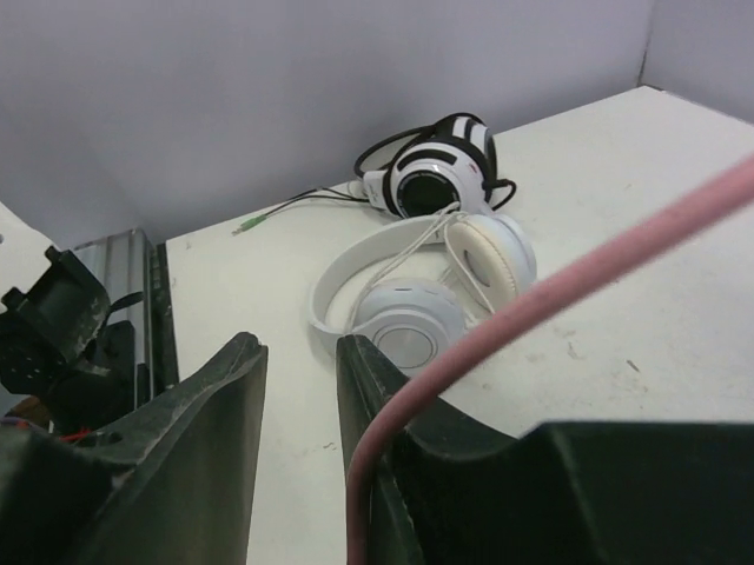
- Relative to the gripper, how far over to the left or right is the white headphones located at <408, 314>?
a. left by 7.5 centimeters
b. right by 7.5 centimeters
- b
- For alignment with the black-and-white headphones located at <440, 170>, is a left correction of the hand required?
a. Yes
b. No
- b
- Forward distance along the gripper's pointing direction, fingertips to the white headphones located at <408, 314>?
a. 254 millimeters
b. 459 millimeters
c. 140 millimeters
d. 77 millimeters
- c
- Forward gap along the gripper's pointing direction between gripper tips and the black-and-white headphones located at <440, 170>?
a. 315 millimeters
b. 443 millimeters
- a
